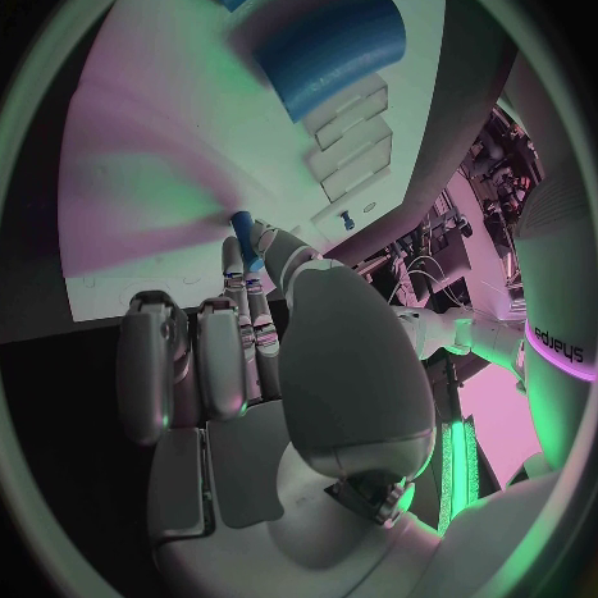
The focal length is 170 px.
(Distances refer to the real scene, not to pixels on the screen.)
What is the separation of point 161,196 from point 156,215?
0.015 meters

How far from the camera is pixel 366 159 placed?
0.390 feet

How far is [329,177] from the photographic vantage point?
0.120 m

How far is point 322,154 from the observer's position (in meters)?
0.109

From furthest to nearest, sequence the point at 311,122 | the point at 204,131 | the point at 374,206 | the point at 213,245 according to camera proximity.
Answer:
the point at 374,206
the point at 213,245
the point at 311,122
the point at 204,131

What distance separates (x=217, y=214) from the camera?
0.406ft

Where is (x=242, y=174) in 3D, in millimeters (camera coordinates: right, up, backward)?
(-39, 70, -105)

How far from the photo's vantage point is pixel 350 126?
9.0 centimetres

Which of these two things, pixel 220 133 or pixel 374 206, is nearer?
pixel 220 133

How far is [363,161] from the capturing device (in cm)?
12.1

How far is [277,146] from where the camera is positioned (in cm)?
9.8

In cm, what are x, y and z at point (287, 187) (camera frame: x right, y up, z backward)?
(-1.0, 7.8, -13.8)

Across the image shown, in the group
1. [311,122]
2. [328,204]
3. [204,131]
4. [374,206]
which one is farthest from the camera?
[374,206]

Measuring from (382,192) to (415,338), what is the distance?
27.8 centimetres

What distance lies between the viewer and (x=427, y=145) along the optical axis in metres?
0.152

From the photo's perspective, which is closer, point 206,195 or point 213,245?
point 206,195

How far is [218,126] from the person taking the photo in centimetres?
6.8

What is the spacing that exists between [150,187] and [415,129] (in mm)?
230

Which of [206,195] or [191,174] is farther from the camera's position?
[206,195]

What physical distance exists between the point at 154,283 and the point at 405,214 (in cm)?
53.4

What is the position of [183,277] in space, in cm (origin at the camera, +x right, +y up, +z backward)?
(-13.4, 2.0, -17.3)

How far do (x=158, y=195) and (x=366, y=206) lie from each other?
244mm
